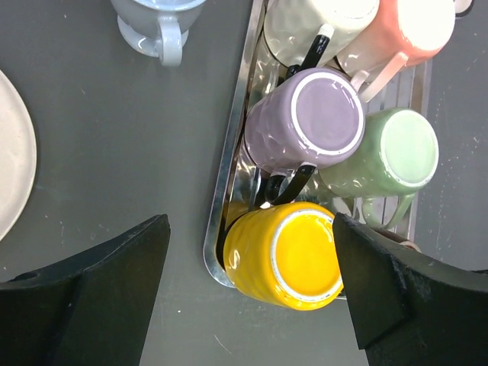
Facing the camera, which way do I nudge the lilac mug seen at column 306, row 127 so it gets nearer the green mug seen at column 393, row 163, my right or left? Left
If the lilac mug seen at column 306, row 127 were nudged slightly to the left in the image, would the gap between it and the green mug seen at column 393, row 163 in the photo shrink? No
